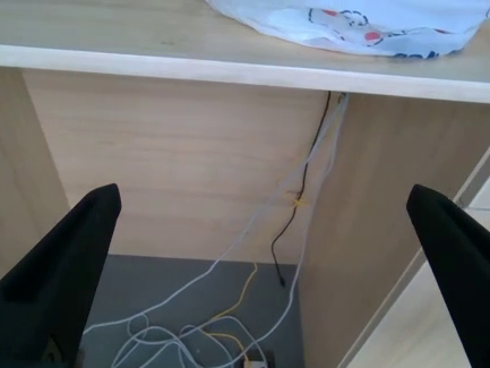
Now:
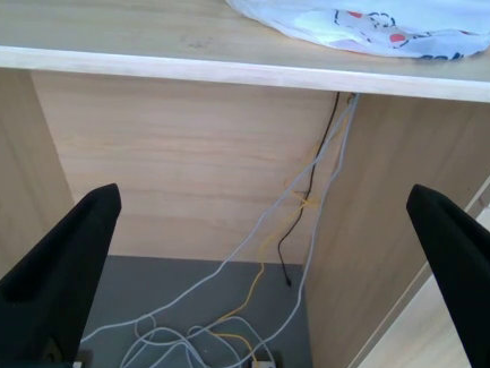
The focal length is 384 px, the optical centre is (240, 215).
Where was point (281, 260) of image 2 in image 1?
[274, 260]
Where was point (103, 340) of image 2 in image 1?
[95, 338]
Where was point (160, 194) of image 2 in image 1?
[153, 193]
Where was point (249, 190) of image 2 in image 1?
[242, 190]
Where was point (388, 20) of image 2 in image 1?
[361, 18]
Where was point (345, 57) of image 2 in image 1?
[319, 55]
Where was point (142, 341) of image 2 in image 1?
[134, 340]
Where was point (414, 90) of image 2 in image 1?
[388, 88]
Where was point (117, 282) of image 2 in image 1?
[110, 281]
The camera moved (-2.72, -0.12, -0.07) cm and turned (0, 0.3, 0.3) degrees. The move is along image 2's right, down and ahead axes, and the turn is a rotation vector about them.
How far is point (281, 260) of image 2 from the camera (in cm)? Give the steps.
In image 1: (274, 260)
Lens distortion: small
Corrected for the turn = (274, 260) rotated by (0, -0.3, -0.3) degrees = (272, 260)
Disparity in x = 272 - 281 = -9 px, too small to triangulate
Estimated depth ≈ 135.5 cm
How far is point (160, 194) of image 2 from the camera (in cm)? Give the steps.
In image 1: (153, 193)
Lens distortion: small
Corrected for the turn = (153, 193) rotated by (0, -0.3, -0.3) degrees = (151, 193)
Disparity in x = 151 - 160 = -9 px, too small to triangulate
Estimated depth ≈ 114.5 cm
